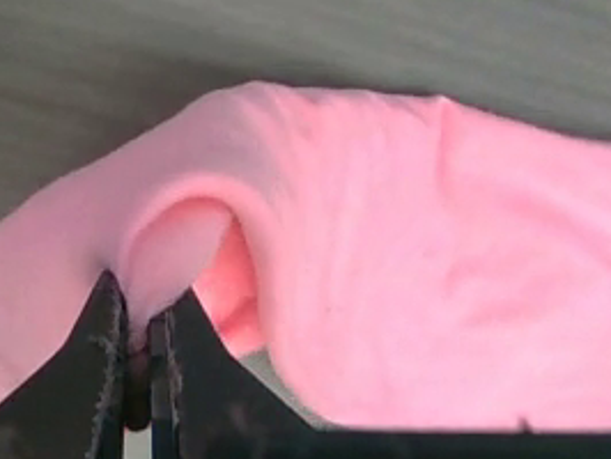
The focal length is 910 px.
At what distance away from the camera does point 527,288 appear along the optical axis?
39.5cm

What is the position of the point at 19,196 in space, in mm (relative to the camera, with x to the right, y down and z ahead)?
(-108, -12, 330)

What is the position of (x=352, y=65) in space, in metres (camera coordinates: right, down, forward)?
(0.018, -0.066, 0.364)

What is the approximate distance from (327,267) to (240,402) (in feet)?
0.866

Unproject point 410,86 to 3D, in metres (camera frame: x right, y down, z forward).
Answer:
(0.041, -0.059, 0.374)

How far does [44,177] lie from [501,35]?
0.640 feet

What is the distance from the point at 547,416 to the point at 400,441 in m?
0.394

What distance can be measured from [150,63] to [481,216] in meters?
0.149

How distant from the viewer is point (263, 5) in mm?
348

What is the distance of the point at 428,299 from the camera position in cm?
38.1

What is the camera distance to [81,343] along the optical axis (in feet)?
0.352

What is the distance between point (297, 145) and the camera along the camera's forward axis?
1.098 ft

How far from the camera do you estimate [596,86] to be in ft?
1.316

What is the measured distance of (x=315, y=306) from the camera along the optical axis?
35.5 cm

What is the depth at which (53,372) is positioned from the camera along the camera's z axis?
0.320 ft

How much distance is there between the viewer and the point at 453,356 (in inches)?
15.35

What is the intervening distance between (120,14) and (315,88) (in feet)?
0.271
